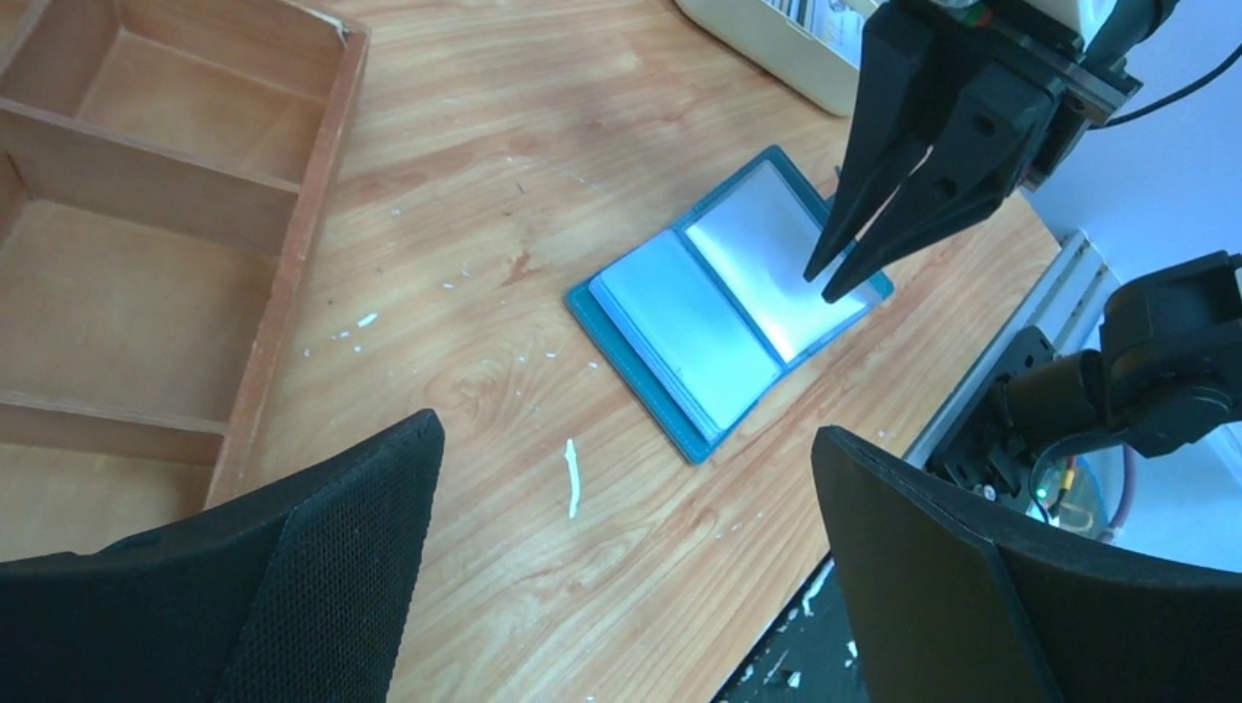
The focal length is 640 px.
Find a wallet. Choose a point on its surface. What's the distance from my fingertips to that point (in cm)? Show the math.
Where the fingertips would meet: pixel (629, 437), depth ≈ 14.9 cm
Wallet: pixel (705, 318), depth ≈ 32.0 cm
Ahead = object depth − fingertip depth = 32.0 − 14.9 = 17.1 cm
Right of the fingertips ≈ 3.7 cm
Down from the fingertips ≈ -3.8 cm
Straight-line distance = √(ahead² + right² + down²) = √(17.1² + 3.7² + (-3.8)²) = 17.9 cm
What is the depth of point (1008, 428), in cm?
41.4
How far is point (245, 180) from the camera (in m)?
0.202
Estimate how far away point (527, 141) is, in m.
0.330
